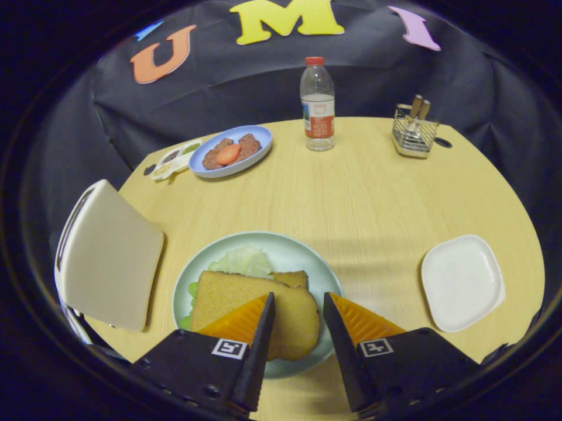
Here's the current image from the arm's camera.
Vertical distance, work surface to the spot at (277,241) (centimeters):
2.4
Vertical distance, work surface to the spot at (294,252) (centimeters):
1.8
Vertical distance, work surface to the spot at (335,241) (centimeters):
0.0
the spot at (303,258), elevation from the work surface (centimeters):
1.8
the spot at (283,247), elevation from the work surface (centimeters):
2.0
